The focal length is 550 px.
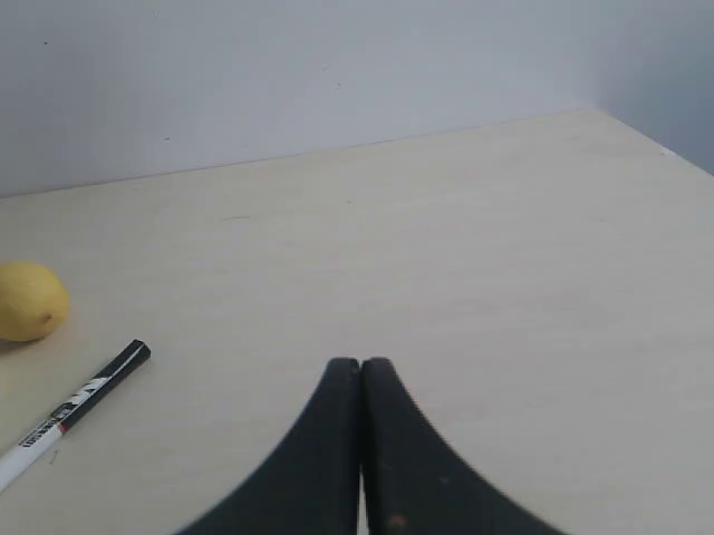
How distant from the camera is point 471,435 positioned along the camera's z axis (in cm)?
31.1

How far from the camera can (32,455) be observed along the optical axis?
0.317 metres

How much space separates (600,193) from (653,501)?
0.325 metres

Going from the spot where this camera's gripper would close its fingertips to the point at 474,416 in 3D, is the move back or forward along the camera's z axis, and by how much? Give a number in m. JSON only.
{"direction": "forward", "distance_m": 0.202}

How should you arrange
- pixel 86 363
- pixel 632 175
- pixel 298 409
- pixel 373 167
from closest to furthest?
pixel 298 409 → pixel 86 363 → pixel 632 175 → pixel 373 167

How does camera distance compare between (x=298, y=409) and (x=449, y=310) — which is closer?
(x=298, y=409)

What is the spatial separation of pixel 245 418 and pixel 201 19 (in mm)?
432

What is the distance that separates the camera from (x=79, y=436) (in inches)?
13.21

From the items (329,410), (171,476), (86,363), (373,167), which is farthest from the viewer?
(373,167)

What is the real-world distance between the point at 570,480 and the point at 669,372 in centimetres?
10.7

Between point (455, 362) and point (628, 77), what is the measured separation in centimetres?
50.5

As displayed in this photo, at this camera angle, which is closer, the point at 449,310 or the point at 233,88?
the point at 449,310

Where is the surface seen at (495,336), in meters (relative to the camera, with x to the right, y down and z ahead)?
(0.096, 0.062, 0.376)

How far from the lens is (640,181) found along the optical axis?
542mm

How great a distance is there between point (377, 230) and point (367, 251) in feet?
0.118

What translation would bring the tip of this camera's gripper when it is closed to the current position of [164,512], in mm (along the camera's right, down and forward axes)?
(-101, 105, 169)

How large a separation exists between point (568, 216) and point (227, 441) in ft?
1.141

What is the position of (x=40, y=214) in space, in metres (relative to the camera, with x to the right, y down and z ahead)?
(-0.340, -0.034, 0.601)

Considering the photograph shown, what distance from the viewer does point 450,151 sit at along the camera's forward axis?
0.640m

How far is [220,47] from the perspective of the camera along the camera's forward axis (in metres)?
0.598

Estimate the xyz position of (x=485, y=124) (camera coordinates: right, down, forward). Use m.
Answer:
(0.163, -0.152, 0.689)

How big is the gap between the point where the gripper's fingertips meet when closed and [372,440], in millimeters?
33

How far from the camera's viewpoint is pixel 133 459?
0.319 meters

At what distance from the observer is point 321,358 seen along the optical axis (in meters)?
0.373

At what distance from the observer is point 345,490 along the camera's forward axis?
0.070 meters

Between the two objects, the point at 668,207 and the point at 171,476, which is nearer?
the point at 171,476

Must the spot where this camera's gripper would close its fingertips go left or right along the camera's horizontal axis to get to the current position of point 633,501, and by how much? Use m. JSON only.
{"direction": "right", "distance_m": 0.134}
